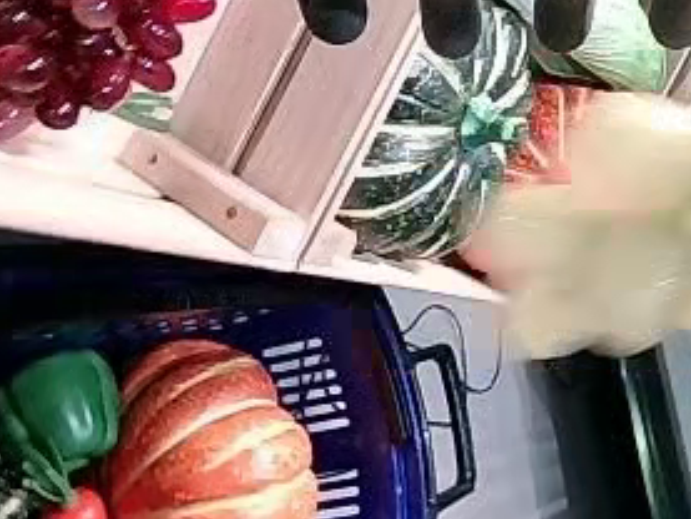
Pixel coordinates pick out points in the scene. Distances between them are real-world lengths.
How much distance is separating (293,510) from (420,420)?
0.162 meters

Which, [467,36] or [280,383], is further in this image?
[280,383]

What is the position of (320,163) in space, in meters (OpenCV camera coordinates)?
(-0.013, -0.054, 0.447)

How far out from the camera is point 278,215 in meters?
0.425

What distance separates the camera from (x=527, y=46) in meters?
0.540

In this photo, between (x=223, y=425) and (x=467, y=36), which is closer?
(x=467, y=36)

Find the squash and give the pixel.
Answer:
(447, 150)

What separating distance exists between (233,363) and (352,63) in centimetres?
27.8

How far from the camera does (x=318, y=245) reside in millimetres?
441

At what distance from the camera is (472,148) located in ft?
1.720

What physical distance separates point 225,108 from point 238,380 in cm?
22.7

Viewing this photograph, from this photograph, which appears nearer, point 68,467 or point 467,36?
point 467,36

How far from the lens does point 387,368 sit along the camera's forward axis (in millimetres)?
707

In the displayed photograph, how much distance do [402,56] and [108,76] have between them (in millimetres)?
153

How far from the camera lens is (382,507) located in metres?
0.695

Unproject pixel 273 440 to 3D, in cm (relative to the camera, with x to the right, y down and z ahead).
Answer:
(-5.0, 13.2, 60.4)

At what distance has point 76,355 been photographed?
1.932ft

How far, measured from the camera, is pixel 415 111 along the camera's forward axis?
18.94 inches
